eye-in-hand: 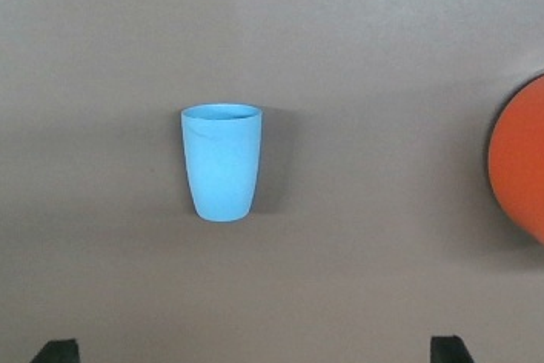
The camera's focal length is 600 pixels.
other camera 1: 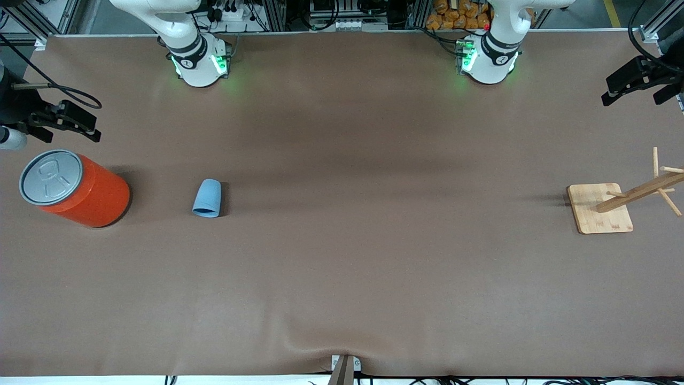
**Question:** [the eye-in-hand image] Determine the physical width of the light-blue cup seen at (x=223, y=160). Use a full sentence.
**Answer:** The physical width of the light-blue cup seen at (x=223, y=160) comes out to 73 millimetres.

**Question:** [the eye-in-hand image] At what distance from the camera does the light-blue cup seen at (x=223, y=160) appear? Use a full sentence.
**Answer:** The distance between the lens and the light-blue cup seen at (x=223, y=160) is 559 millimetres.

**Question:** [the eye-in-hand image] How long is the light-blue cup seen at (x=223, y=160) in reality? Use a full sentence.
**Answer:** The longest side of the light-blue cup seen at (x=223, y=160) is approximately 119 millimetres.

